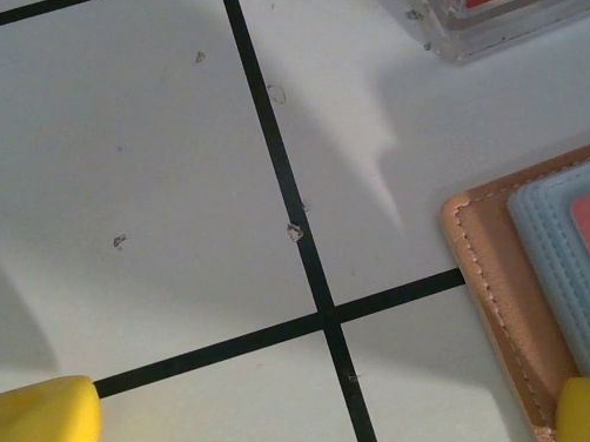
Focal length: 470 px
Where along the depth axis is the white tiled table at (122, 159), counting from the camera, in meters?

~0.116 m

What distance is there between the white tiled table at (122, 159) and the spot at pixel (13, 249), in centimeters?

~3.3 cm

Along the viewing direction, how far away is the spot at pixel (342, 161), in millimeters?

~111 mm

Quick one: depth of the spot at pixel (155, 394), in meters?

~0.102 m

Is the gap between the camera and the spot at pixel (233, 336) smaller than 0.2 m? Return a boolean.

true

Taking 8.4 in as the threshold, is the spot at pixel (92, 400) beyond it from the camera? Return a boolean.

false

